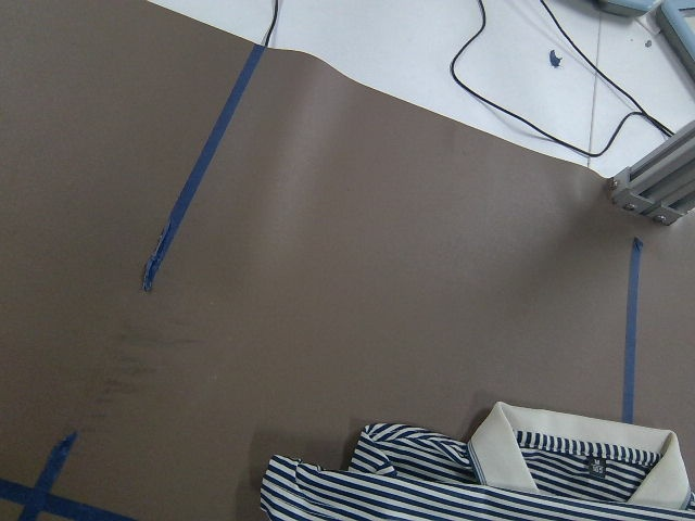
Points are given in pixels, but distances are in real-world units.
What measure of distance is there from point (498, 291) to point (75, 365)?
0.329 m

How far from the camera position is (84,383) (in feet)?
1.106

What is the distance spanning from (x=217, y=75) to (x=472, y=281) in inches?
11.39

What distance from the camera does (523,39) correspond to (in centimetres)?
71.2

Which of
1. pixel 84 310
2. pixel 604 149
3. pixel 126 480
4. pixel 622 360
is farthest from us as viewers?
pixel 604 149

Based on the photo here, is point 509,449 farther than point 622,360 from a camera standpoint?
No

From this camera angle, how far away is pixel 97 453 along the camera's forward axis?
324 millimetres

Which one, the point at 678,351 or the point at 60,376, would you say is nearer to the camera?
the point at 60,376

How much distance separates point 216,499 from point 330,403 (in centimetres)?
9.8

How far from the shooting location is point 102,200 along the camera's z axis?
1.267 ft

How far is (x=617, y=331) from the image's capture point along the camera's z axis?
0.444m

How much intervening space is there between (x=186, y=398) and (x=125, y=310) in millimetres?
77

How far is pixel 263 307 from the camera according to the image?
38.3cm

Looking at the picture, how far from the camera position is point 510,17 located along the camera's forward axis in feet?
2.368

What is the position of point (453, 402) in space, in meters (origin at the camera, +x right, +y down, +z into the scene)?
(0.081, 0.107, 0.389)

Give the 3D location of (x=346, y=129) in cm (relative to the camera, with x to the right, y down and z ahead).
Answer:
(-0.1, -12.2, 45.9)

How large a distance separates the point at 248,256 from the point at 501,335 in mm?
216

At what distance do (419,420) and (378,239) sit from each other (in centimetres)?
14.9

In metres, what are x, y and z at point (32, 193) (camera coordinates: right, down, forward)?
(-0.236, -0.052, 0.376)

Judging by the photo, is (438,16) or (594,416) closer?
(594,416)

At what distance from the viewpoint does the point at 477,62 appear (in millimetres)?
675

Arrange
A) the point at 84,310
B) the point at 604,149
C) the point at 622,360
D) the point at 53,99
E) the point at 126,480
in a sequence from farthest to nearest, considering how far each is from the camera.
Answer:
the point at 604,149, the point at 622,360, the point at 53,99, the point at 84,310, the point at 126,480

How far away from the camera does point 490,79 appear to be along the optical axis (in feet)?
2.194
